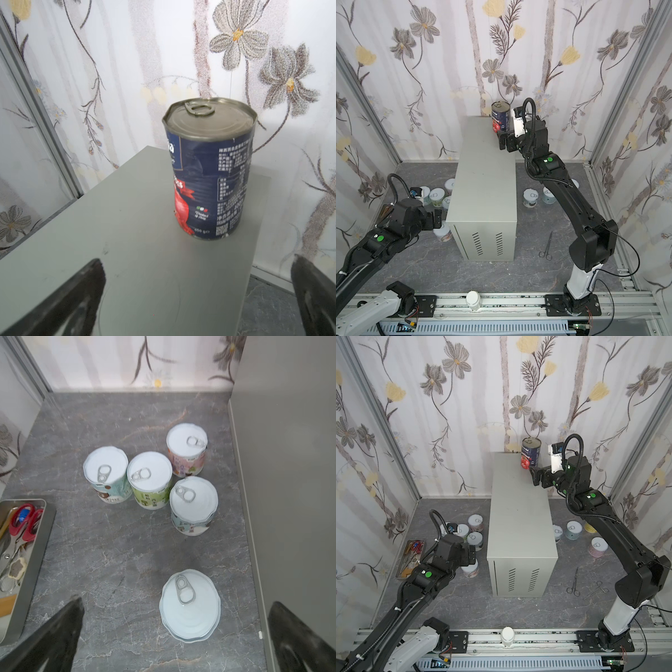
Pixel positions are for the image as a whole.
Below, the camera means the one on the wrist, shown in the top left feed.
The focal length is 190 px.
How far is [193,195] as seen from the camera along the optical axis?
0.510ft

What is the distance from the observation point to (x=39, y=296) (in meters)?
0.171

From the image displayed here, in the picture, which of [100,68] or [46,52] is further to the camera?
[46,52]

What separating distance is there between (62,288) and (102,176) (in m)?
0.654

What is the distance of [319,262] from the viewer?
15.62 inches

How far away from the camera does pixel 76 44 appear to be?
46.3 cm

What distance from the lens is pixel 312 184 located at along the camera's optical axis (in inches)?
12.81

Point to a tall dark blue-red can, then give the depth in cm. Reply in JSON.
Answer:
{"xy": [209, 168], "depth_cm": 13.5}

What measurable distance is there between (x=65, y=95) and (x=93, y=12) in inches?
9.76

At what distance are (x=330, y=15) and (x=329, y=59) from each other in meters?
0.050

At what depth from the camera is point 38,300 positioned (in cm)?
17.0

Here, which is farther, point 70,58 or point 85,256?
point 70,58

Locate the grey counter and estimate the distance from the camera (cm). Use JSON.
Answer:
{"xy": [96, 247], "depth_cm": 19.7}

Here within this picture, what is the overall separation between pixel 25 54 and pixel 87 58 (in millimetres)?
226

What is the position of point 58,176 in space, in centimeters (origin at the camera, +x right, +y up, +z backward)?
(-39.7, -2.9, -78.3)

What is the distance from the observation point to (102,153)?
64.3 cm

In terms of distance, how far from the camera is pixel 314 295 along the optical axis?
0.223 feet

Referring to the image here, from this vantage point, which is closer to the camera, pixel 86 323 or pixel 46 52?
pixel 86 323

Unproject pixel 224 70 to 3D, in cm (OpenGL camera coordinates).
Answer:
(10.0, 15.9, -31.6)
